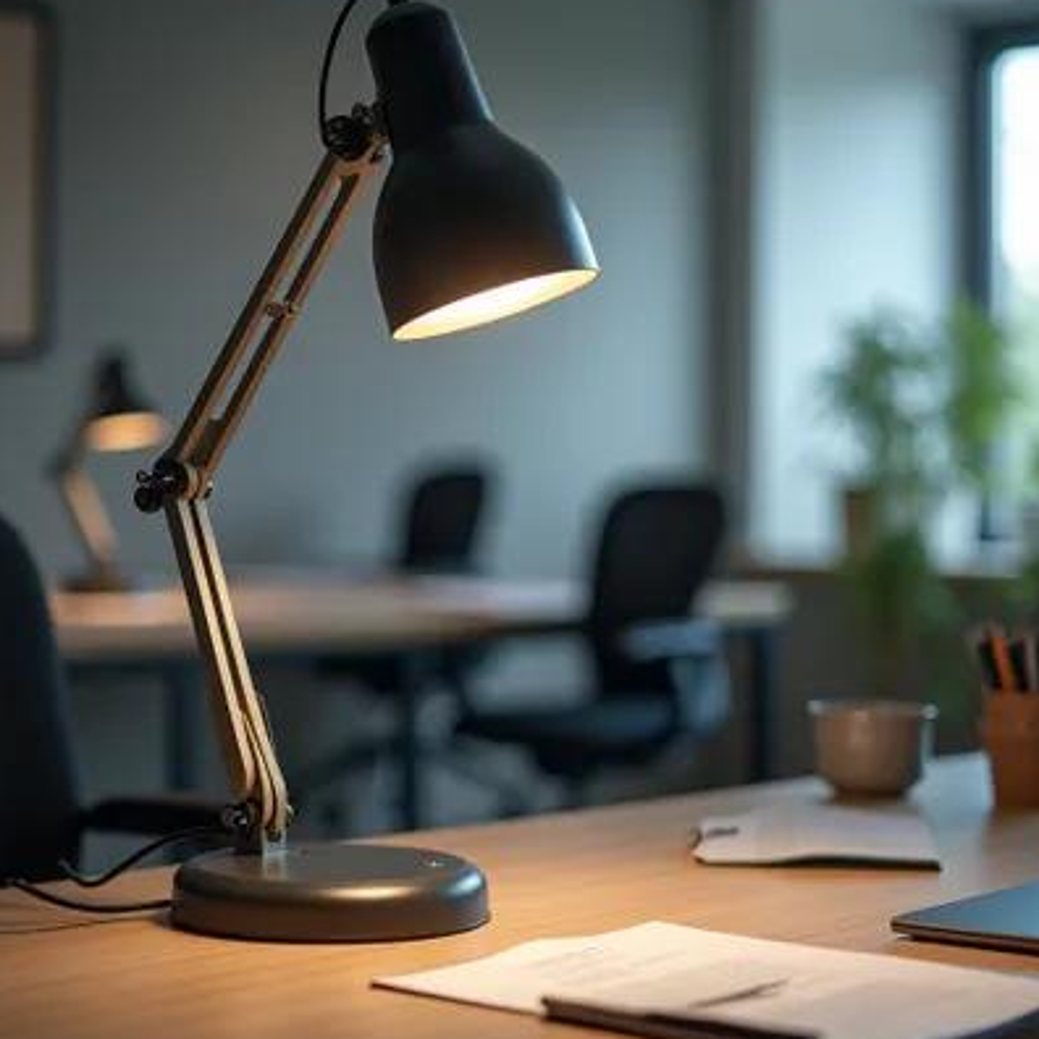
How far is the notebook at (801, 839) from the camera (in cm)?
182.9
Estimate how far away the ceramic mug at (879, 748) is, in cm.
209.8
